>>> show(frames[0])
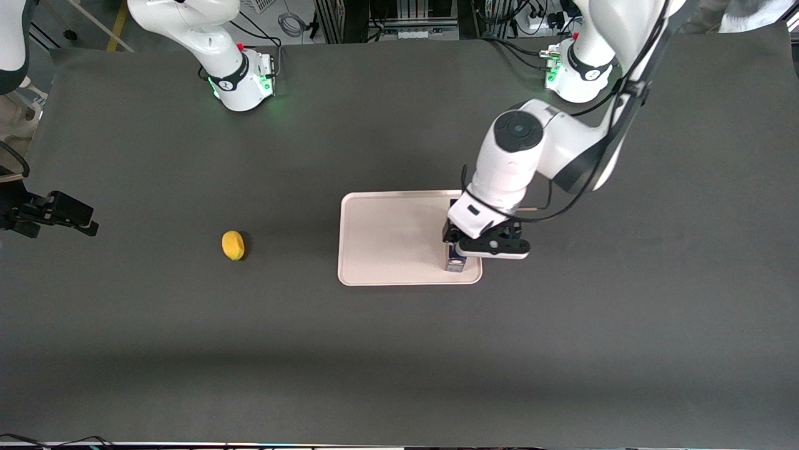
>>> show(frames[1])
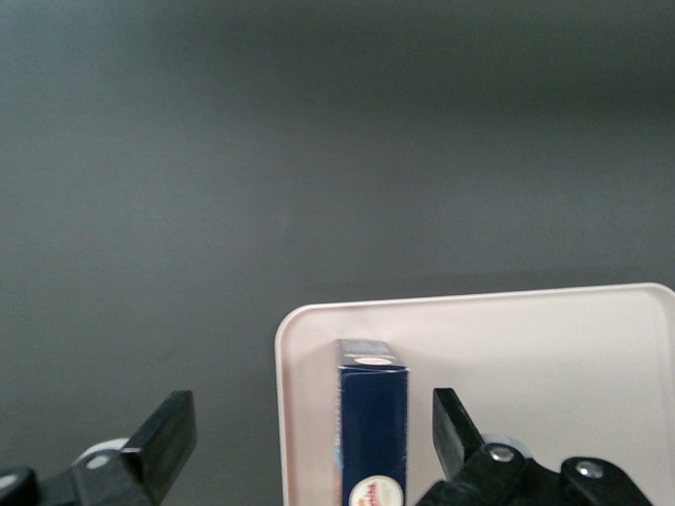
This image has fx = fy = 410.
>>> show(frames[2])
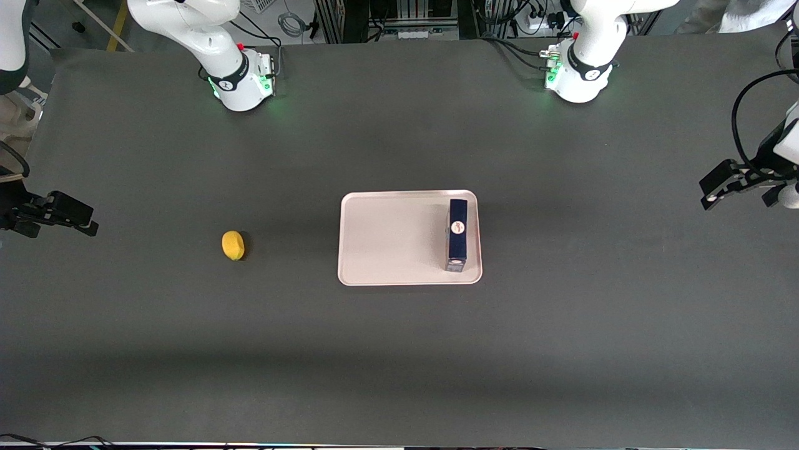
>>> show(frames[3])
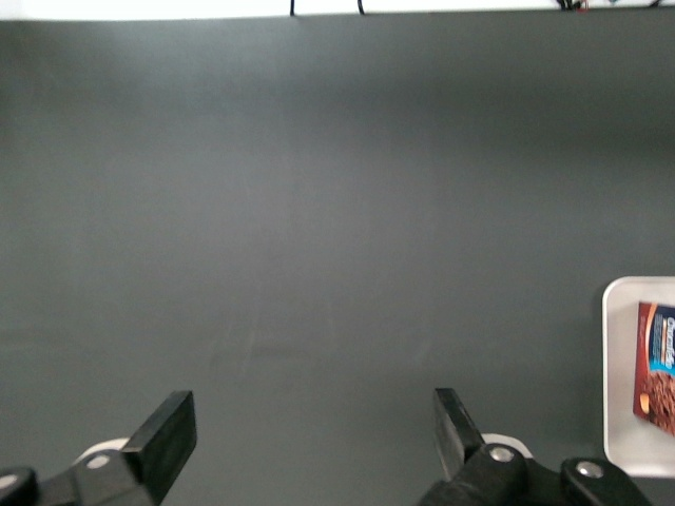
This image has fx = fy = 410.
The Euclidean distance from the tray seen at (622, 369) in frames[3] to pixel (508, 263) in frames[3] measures 212 millimeters.
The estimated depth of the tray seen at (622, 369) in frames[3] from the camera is 559 millimeters.
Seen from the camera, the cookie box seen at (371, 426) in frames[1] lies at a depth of 237 millimeters.
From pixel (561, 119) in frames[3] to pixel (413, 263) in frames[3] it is 288 millimeters.
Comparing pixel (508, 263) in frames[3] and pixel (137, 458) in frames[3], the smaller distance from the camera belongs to pixel (137, 458) in frames[3].
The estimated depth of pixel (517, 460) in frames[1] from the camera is 100 millimeters.
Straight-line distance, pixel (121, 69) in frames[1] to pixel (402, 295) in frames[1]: 321 millimeters.
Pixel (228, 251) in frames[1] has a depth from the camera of 358 millimeters.
